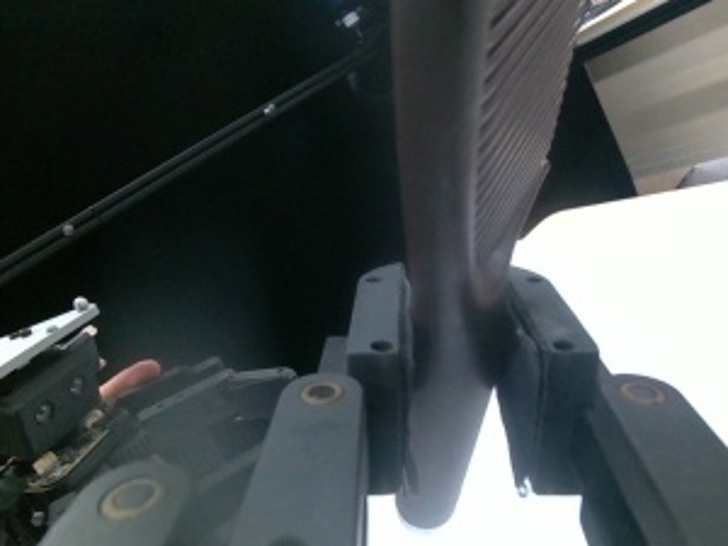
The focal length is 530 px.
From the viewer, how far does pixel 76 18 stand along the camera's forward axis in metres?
1.166

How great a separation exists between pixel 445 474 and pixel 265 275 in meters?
1.245

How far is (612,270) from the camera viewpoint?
406 mm

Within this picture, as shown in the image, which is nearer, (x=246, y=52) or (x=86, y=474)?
(x=86, y=474)

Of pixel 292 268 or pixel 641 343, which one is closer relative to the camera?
pixel 641 343

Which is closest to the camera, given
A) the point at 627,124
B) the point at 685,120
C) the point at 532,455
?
the point at 532,455

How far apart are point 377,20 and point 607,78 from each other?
67.6cm

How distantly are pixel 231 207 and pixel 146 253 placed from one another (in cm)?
21.8

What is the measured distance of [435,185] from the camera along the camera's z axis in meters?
0.065

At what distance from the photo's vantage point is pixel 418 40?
5.4cm

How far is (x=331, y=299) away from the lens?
139.8 centimetres

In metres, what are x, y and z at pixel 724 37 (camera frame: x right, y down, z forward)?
(0.870, -0.569, 1.206)

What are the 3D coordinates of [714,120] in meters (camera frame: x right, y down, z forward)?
(0.934, -0.408, 1.334)

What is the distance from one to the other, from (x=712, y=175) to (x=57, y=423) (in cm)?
186.1

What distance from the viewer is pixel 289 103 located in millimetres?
1350

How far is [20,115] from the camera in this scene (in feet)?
3.663

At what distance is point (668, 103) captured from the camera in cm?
138.8

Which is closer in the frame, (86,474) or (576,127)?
(86,474)

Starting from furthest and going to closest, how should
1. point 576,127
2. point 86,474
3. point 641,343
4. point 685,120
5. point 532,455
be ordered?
point 685,120 → point 576,127 → point 641,343 → point 86,474 → point 532,455

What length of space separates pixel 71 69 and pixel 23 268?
432mm

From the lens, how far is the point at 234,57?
1318 millimetres

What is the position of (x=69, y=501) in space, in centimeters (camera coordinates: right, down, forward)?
(-11.6, 9.0, 21.5)

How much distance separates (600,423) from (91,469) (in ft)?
0.760
